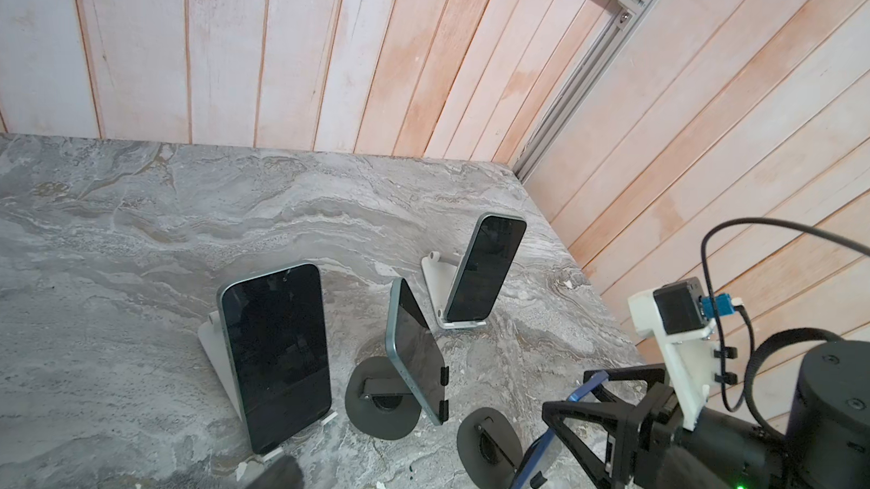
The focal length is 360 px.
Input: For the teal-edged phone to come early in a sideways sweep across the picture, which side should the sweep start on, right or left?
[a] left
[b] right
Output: [a]
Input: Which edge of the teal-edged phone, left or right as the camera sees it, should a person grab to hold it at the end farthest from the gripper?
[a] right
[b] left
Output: [b]
